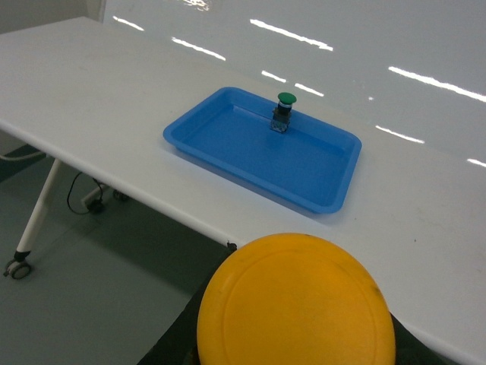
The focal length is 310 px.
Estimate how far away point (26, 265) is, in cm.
108.1
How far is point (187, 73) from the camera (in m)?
0.775
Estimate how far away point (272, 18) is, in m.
0.742
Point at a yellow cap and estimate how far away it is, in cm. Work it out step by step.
Pixel: (291, 299)
Edges: (203, 299), (383, 299)
Size in the image = 383 − 203 = 180 px
Physical size ≈ 3.9 cm
Depth = focal length × physical size / size in the image = 310 × 3.9 / 180 = 6.7 cm
